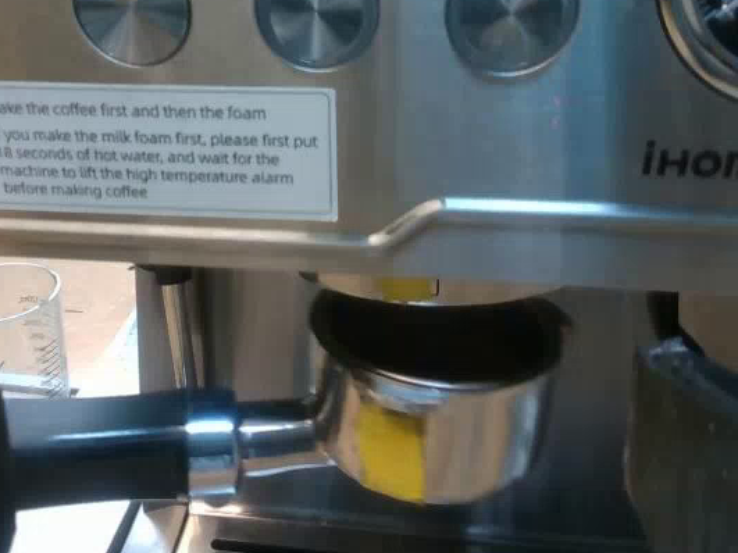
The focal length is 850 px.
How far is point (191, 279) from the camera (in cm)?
28.3
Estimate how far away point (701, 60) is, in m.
0.133
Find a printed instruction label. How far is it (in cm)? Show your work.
Pixel: (248, 153)
Endpoints: (138, 213), (141, 86)
Size in pixels = √((141 − 138)² + (213 − 86)²) = 127 px
Physical size ≈ 2.4 cm
Distance from the camera = focal length × physical size ÷ size in pixels = 850 × 2.4 ÷ 127 = 16.1 cm
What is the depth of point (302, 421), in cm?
21.5
